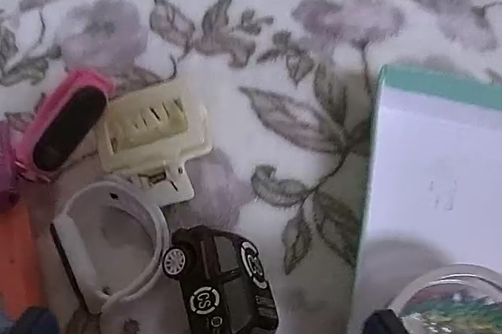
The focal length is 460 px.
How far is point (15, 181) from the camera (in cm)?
19.9
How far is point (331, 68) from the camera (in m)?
0.240
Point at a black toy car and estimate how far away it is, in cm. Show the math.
Pixel: (228, 298)
Edges: (189, 326), (276, 309)
Size in the image = √((276 - 189)² + (326 - 309)²) = 89 px
Physical size ≈ 3.2 cm
Depth = focal length × physical size / size in the image = 460 × 3.2 / 89 = 16.5 cm
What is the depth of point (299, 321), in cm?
17.8
